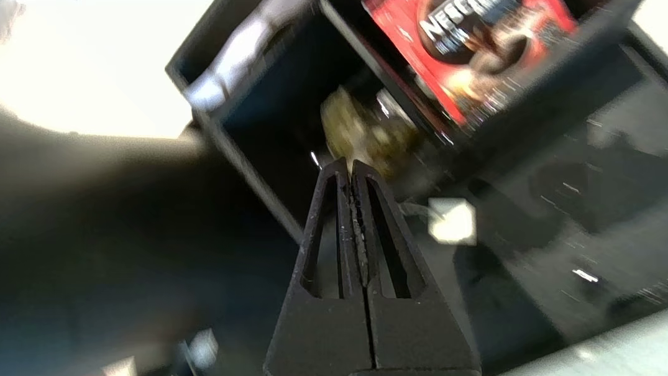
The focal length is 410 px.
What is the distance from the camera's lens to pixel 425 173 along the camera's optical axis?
0.171m

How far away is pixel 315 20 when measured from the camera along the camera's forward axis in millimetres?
185

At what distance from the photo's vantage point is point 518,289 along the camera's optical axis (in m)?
0.216

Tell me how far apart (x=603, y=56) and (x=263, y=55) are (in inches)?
6.25

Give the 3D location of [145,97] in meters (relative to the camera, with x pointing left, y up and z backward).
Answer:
(0.163, 0.078, -0.344)

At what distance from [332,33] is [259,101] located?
0.049 m

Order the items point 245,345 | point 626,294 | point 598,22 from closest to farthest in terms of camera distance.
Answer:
point 598,22, point 626,294, point 245,345

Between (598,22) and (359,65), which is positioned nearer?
(598,22)

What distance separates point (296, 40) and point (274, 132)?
60 mm

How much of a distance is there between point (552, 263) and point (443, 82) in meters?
0.106

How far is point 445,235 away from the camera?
0.231 meters

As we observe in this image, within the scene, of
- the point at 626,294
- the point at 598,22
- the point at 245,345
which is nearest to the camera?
the point at 598,22

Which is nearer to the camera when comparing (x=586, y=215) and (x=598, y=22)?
(x=598, y=22)

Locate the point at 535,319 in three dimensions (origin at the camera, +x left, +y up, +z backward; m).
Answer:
(-0.104, -0.068, -0.213)

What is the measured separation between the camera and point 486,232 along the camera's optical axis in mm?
222

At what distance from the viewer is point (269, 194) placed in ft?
0.660

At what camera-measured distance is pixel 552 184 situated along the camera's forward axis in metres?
0.207

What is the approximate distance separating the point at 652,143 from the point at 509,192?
0.207 feet

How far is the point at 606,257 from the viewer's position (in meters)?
0.199

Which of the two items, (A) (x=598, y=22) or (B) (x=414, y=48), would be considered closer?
(A) (x=598, y=22)

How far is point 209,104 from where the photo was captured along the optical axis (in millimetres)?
200

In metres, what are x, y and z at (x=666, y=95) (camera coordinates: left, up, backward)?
(-0.147, 0.041, -0.187)

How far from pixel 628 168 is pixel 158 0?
13.78 inches
